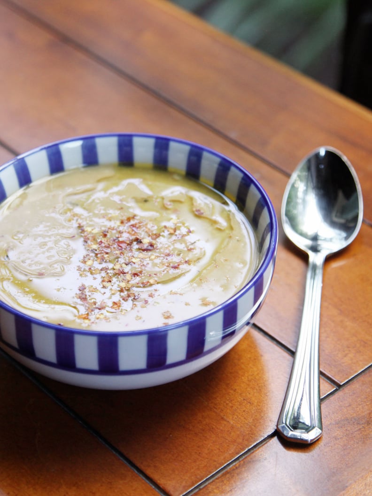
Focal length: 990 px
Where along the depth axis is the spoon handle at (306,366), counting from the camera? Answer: Around 442 mm.
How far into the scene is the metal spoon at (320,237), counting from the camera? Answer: Around 512 mm.
